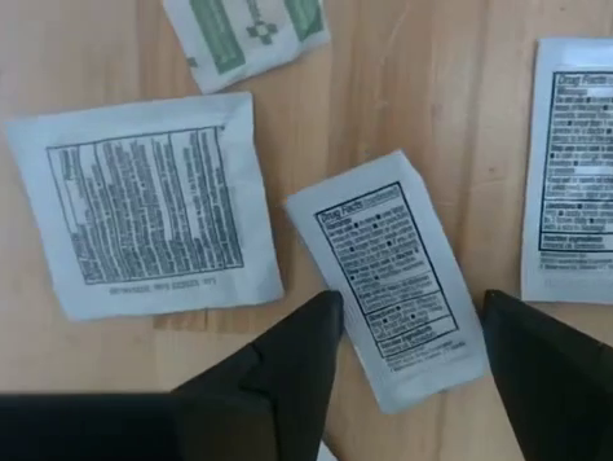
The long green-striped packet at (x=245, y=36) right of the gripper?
No
